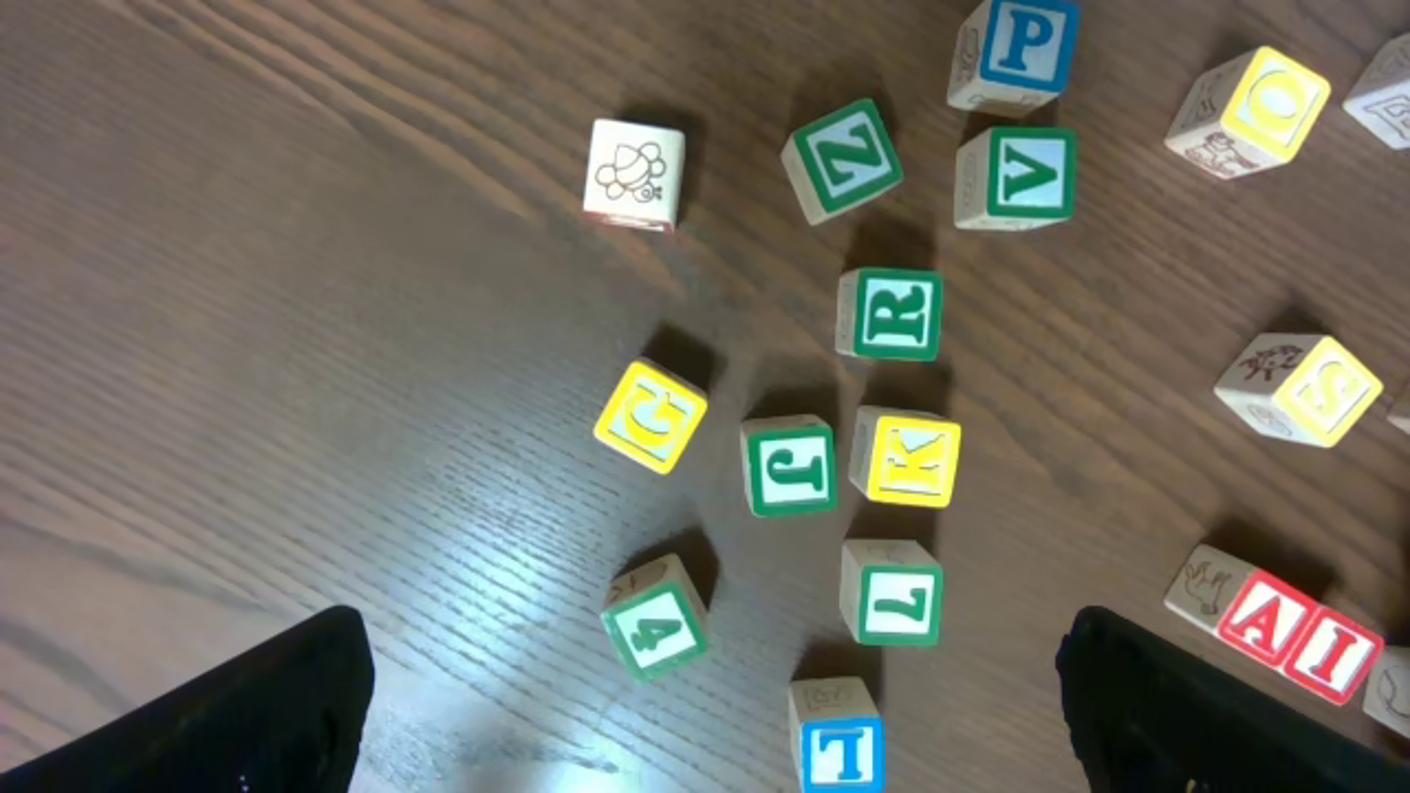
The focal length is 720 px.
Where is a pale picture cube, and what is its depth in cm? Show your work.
Location: (1300, 388)
Edge pixels: (1259, 431), (1337, 344)
Apparent size = sqrt((1337 - 1259)^2 + (431 - 344)^2) = 117 px
Real size: about 4.0 cm
Distance from the camera = focal length * real size / apparent size = 720 * 4.0 / 117 = 24.6 cm
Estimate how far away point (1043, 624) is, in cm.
28.8
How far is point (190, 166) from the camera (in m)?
0.261
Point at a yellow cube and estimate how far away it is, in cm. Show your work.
Location: (653, 410)
Edge pixels: (629, 457), (674, 376)
Apparent size = sqrt((674 - 629)^2 + (457 - 376)^2) = 93 px
Real size: about 3.2 cm
Distance from the camera = focal length * real size / apparent size = 720 * 3.2 / 93 = 24.8 cm
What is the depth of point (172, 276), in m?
0.265
